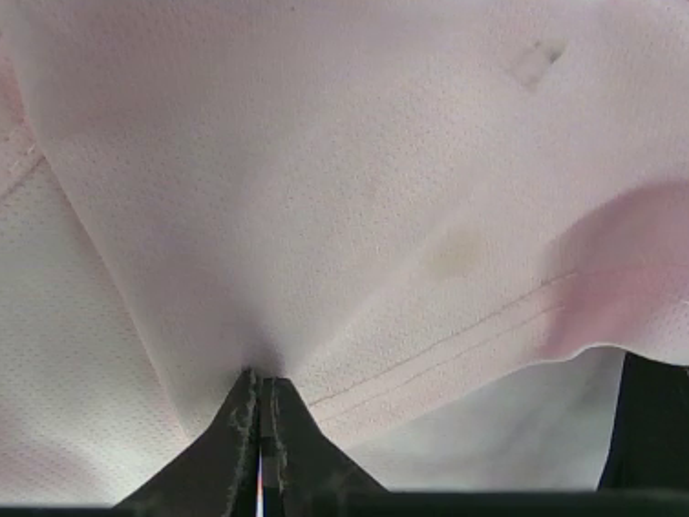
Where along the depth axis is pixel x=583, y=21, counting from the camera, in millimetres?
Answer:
128 mm
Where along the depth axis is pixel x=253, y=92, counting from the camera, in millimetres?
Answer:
111 mm
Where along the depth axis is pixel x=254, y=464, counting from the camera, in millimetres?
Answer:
97 mm
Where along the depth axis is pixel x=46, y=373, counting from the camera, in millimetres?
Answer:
127 mm
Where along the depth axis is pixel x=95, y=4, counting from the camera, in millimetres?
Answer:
91 mm
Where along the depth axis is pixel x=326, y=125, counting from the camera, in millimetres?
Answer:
121 mm
